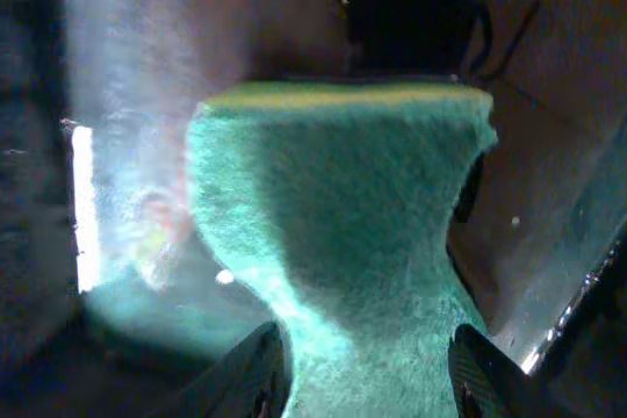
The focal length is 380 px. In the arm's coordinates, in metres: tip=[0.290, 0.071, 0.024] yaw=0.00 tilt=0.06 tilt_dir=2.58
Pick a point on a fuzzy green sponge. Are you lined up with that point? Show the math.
Fuzzy green sponge: pixel (340, 231)
Going straight down, the gripper lands at: (363, 325)
Gap right in the picture ≈ -0.006 m
Gap up in the picture ≈ 0.027 m
Picture right, in the arm's axes = (cos(yaw), sin(yaw)) = (cos(0.00), sin(0.00)) = (1.000, 0.000)
Picture up, in the arm's axes = (-sin(yaw), cos(yaw)) = (0.000, 1.000)
Move = gap right × picture right + gap up × picture up = -0.006 × (1.000, 0.000) + 0.027 × (0.000, 1.000) = (-0.006, 0.027) m
Goal = tip + move = (0.290, 0.071) + (-0.006, 0.027) = (0.284, 0.098) m
Distance to move = √((-0.006)² + 0.027²) = 0.028 m
Lined up (within 0.02 m)? 0.028 ≥ 0.02, so no
